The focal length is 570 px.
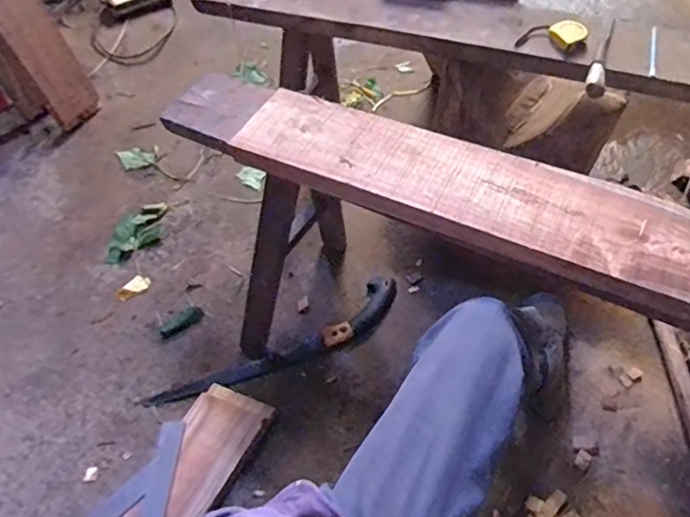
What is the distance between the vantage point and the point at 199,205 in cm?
142.0

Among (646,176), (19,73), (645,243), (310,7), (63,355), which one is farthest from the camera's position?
(19,73)

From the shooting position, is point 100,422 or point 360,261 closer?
point 100,422

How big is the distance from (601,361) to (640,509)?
0.908 feet

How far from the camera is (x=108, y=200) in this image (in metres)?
1.447

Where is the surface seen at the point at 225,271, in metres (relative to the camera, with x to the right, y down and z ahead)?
(-0.258, 0.028, 1.299)

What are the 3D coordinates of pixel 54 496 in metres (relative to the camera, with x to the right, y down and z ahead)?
(-0.488, 0.404, 1.046)

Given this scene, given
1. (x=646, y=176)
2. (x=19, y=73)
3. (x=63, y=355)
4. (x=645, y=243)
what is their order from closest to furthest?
(x=645, y=243), (x=63, y=355), (x=646, y=176), (x=19, y=73)

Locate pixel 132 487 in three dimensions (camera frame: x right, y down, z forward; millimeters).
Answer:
(-342, 374, 991)

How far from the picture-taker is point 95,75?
1.658 m

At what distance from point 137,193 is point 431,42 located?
80.1 cm

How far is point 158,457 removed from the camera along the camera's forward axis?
101.6 centimetres

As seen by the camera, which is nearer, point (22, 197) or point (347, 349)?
point (347, 349)

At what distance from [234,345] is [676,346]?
87.3cm

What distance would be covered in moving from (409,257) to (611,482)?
60.2 cm

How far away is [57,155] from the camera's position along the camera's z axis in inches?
60.27

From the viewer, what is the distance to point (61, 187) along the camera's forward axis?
58.04 inches

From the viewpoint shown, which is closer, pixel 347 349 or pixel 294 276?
pixel 347 349

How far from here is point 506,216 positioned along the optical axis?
2.196 ft

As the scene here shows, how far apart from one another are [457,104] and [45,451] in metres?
0.993

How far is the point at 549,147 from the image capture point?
1.041 meters

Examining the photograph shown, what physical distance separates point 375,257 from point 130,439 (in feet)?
1.936

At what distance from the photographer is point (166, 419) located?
1.110 meters
